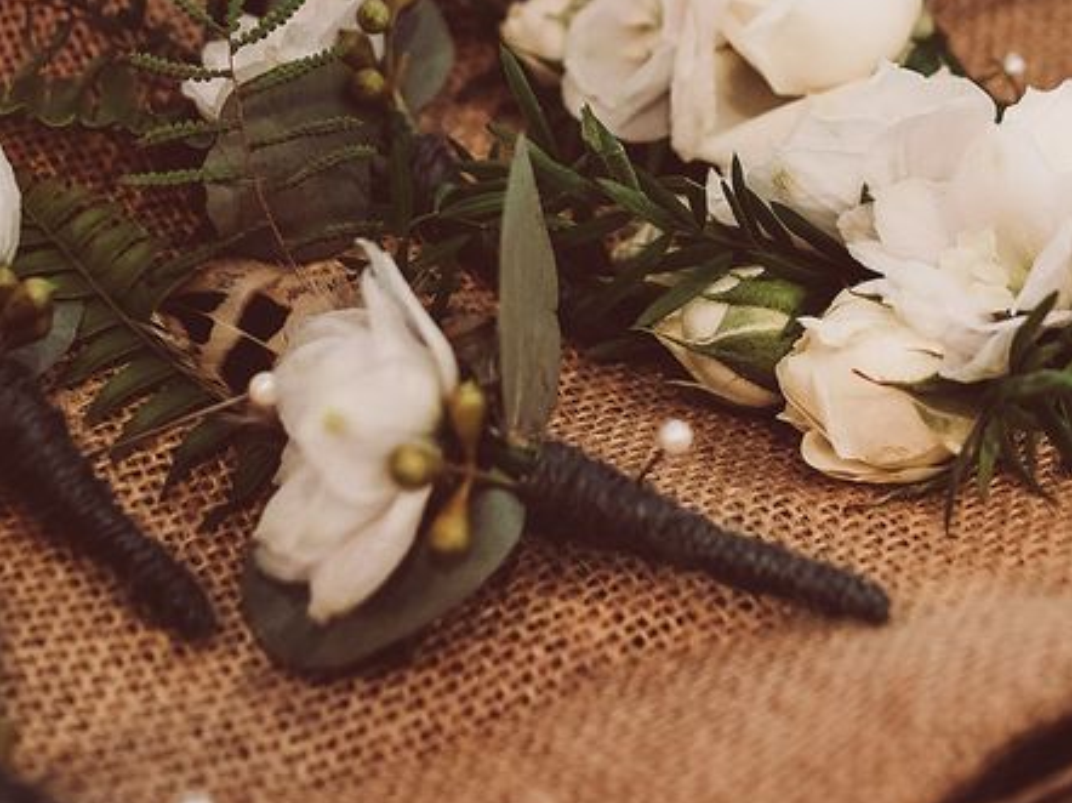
What distance separates the white rose at (352, 442) from the flower stem at (682, 537) (cm)?
=> That's roughly 4.4 cm.
How big is the white rose at (352, 442) along its longest side (cm)?
=> 4.1 cm.
how big is the flower stem at (682, 537) lengthwise
In cm, please.
=> I make the flower stem at (682, 537) about 4.5 cm.
Guess how far the flower stem at (682, 537) is from the lens. In cm, please.
=> 32.4 cm or so.
